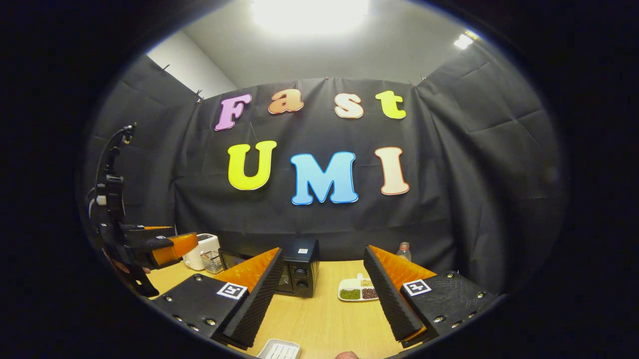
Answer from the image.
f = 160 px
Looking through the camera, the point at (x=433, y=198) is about 0.692 m away.
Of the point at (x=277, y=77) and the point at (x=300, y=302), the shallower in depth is the point at (x=300, y=302).
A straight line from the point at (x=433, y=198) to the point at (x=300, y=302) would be 0.804 m long.
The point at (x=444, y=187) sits 0.686 m from the camera.
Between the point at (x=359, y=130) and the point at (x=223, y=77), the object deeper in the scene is the point at (x=223, y=77).
